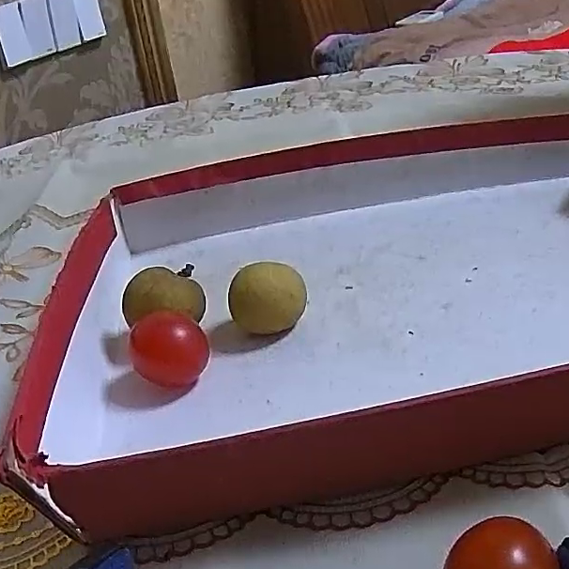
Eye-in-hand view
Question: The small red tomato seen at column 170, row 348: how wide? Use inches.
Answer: 1.0

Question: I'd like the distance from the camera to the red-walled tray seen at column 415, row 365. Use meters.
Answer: 0.228

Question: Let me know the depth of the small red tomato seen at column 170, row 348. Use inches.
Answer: 8.7

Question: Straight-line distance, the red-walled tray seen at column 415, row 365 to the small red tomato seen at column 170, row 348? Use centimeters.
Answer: 7.9

